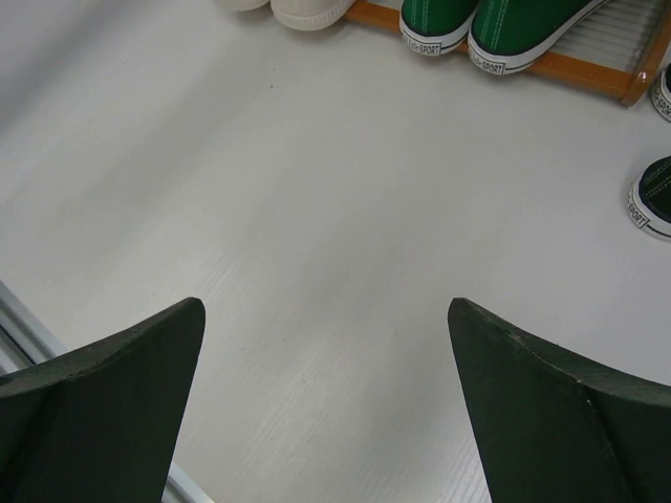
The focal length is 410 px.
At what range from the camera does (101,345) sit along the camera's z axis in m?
0.10

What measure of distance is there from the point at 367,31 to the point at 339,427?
1.304 ft

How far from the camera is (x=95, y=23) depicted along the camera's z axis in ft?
1.74

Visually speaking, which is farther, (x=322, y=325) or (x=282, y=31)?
(x=282, y=31)

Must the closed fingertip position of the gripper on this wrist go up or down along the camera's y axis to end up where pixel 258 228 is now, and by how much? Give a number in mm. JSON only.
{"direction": "up", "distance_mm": 45}

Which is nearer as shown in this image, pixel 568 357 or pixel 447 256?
pixel 568 357

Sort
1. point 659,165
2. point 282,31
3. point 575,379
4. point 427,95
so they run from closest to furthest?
point 575,379
point 659,165
point 427,95
point 282,31

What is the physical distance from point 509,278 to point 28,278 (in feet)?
1.51

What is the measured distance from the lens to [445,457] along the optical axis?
29.6 centimetres

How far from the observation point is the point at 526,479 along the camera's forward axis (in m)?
0.09

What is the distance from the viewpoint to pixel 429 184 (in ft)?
1.22

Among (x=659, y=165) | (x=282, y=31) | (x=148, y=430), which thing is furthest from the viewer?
(x=282, y=31)

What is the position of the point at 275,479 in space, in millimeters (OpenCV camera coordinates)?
(-46, 171, 311)

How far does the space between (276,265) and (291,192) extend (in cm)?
7.4

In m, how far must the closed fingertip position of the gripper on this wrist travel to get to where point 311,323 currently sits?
0.20

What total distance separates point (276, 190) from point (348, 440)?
0.23 metres

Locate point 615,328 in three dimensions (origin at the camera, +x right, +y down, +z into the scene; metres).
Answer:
(0.210, 0.055, 0.305)

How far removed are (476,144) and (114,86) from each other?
1.373ft

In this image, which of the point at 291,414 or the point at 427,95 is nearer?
the point at 291,414

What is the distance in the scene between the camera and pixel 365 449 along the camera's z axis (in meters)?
0.31

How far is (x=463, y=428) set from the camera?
301 millimetres

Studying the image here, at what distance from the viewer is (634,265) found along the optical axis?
0.32 m

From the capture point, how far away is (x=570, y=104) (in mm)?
373

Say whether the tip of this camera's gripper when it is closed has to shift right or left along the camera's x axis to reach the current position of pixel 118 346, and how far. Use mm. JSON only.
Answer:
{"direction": "left", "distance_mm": 48}

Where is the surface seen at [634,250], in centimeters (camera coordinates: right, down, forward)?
(23.7, -0.3, 32.1)

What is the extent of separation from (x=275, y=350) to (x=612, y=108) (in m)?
0.37

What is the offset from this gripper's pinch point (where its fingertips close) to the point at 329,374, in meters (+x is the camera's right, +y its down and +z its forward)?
(-0.001, 0.076, 0.181)
